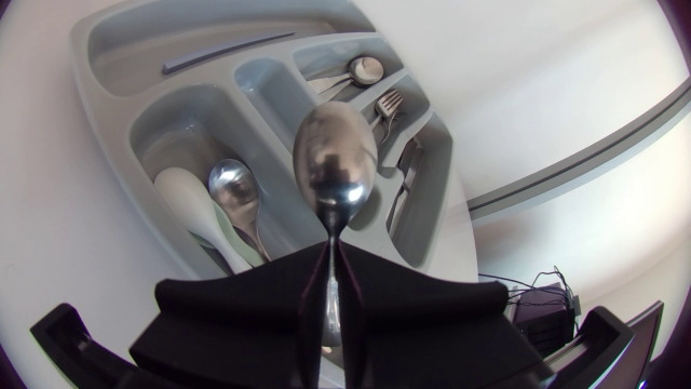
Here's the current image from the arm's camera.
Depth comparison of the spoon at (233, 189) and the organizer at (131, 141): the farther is the spoon.
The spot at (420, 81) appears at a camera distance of 58.5 cm.
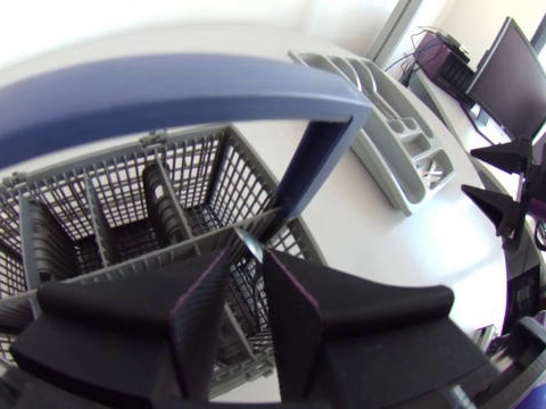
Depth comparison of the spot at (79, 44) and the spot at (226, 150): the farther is the spot at (79, 44).
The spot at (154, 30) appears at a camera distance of 43.4 cm.
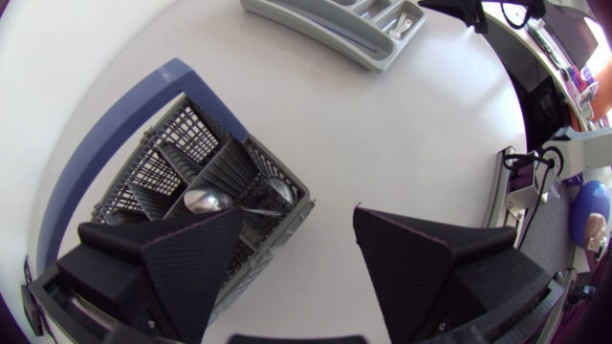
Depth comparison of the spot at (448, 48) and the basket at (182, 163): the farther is the spot at (448, 48).
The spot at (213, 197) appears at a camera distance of 15.4 cm.
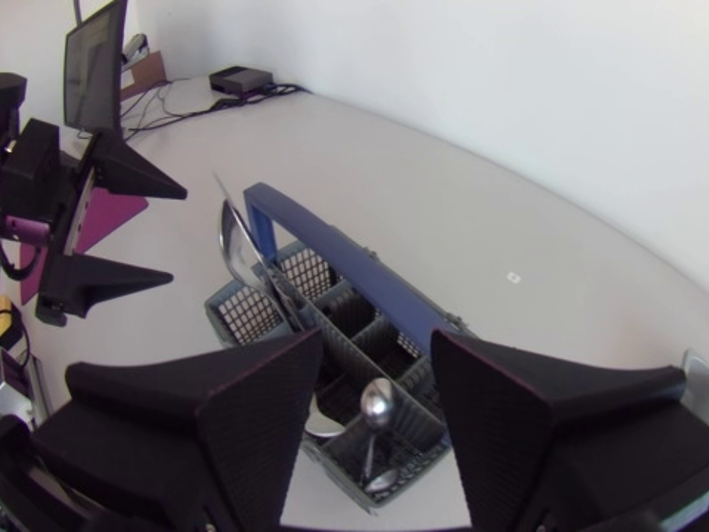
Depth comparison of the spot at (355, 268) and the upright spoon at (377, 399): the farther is the upright spoon at (377, 399).
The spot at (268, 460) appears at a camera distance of 7.7 cm.
